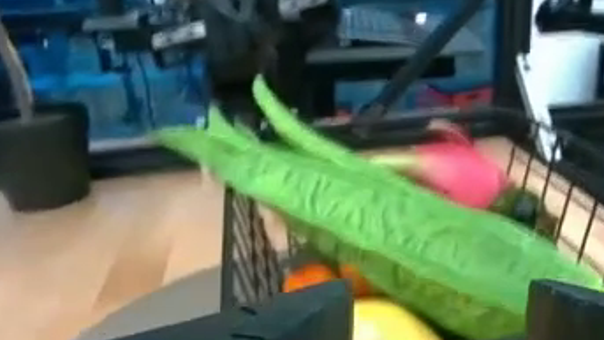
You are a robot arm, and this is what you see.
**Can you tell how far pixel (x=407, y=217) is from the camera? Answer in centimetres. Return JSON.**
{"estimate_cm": 26.5}

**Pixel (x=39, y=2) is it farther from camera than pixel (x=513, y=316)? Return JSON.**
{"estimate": true}

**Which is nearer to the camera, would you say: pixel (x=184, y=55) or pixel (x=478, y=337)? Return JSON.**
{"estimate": "pixel (x=478, y=337)"}

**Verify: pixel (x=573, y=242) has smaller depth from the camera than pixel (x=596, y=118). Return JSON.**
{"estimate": true}

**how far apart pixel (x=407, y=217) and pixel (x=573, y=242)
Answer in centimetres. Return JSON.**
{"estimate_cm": 31.6}

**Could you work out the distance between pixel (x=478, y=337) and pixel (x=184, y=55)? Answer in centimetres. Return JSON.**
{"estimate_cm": 43.9}

